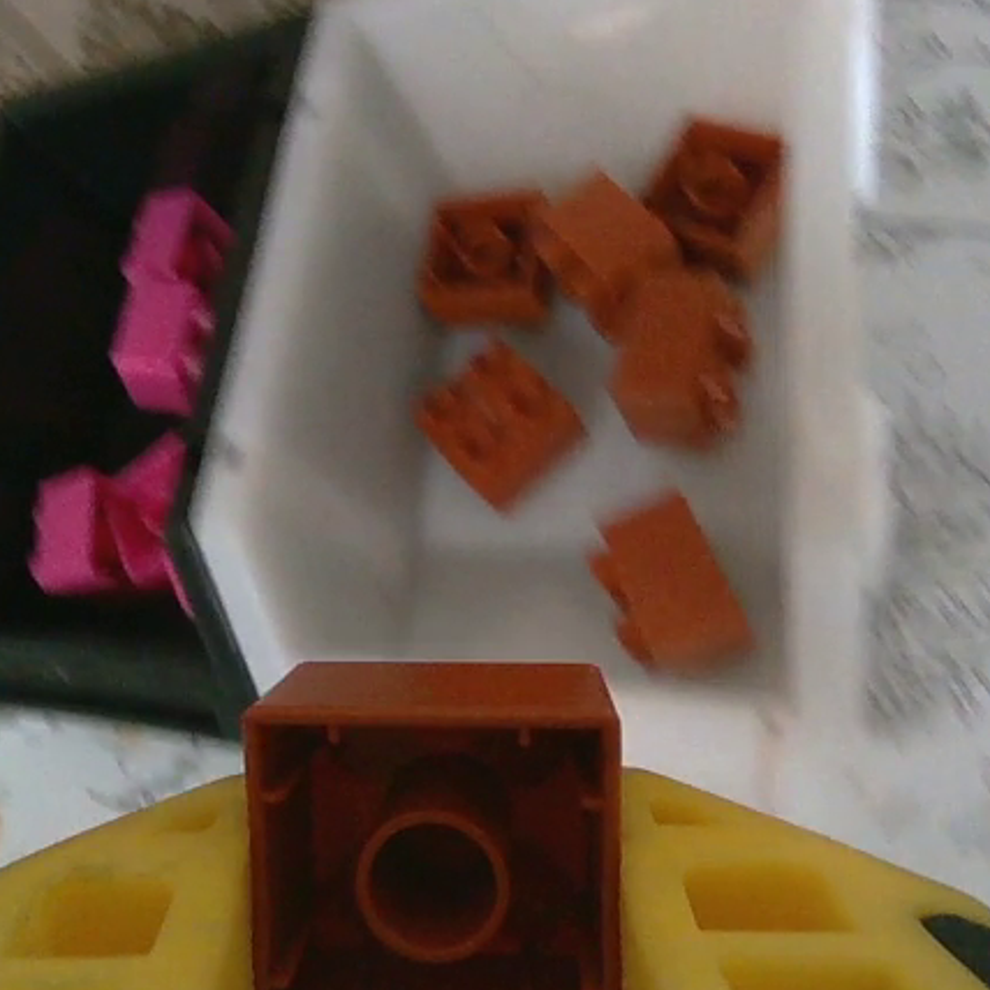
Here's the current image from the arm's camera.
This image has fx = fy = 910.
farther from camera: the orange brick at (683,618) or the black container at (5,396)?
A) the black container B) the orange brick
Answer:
A)
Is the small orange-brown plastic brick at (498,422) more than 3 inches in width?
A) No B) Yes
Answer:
A)
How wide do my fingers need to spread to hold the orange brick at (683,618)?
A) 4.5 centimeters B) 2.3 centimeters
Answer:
B)
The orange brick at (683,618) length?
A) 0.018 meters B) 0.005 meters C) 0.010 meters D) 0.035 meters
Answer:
D)
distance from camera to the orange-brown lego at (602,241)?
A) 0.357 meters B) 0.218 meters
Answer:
B)
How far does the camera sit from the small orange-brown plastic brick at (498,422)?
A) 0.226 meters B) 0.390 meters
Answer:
A)
